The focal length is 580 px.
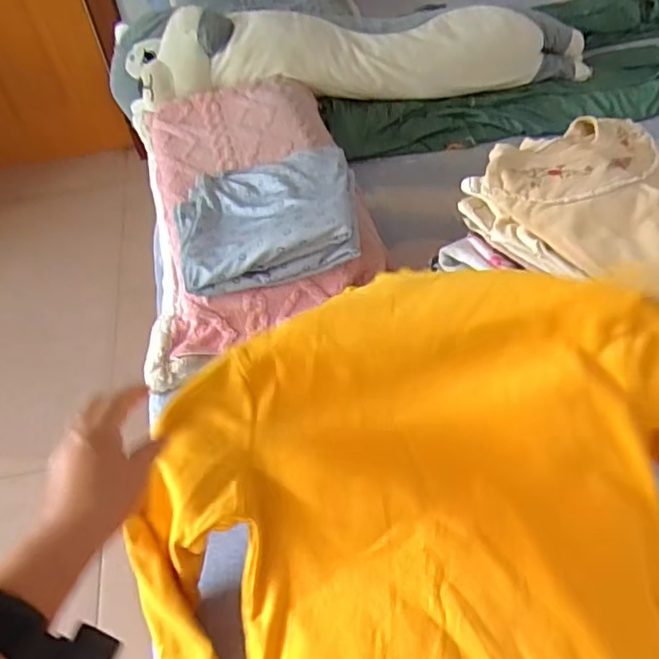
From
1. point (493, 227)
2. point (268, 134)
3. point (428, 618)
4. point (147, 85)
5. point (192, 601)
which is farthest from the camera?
point (147, 85)

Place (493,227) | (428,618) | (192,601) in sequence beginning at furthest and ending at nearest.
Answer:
(493,227), (192,601), (428,618)

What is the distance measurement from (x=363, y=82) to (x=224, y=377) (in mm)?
825

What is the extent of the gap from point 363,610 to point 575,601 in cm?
17.3

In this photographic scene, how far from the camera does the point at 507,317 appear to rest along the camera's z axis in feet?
1.66

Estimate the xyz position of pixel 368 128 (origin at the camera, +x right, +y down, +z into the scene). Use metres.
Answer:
(0.076, -0.394, 1.147)

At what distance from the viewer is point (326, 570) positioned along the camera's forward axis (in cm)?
52.0

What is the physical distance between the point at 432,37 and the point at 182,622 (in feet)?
3.57

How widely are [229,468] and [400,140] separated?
2.707 feet

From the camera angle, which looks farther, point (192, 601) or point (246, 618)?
point (192, 601)

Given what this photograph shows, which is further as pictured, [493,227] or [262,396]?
[493,227]

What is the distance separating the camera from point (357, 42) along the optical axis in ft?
3.70

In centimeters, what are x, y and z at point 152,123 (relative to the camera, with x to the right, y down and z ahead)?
(-34.0, -39.7, 112.4)

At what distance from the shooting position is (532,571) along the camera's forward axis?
0.49m

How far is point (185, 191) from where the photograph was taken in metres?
0.95

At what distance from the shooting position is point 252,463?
21.04 inches

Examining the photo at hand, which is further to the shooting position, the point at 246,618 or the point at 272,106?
the point at 272,106

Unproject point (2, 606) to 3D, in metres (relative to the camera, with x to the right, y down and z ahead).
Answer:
(-0.182, 0.155, 0.326)

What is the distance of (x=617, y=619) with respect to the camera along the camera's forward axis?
463 mm

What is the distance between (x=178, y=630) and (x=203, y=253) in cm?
46.9

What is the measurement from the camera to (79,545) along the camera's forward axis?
37.5 centimetres

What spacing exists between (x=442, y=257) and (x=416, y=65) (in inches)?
21.70

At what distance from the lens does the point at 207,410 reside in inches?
21.40
